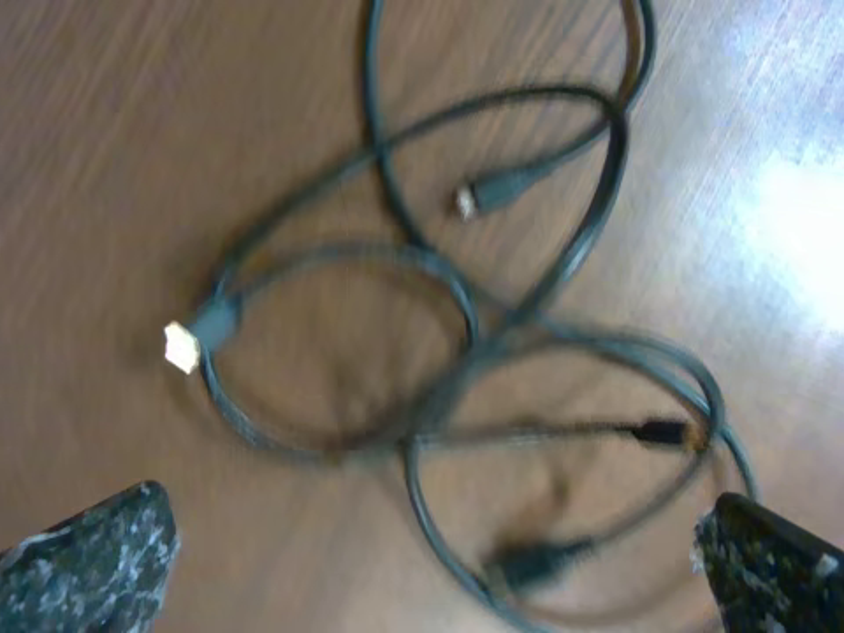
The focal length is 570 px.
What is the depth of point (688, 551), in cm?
27.9
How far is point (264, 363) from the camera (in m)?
0.243
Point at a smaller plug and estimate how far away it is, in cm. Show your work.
Location: (526, 565)
Edges: (486, 580), (591, 545)
Apparent size = sqrt((591 - 486)^2 + (580 - 545)^2) = 111 px
True size: about 5.2 cm
Depth = focal length * true size / apparent size = 570 * 5.2 / 111 = 26.7 cm
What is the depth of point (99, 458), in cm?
23.4
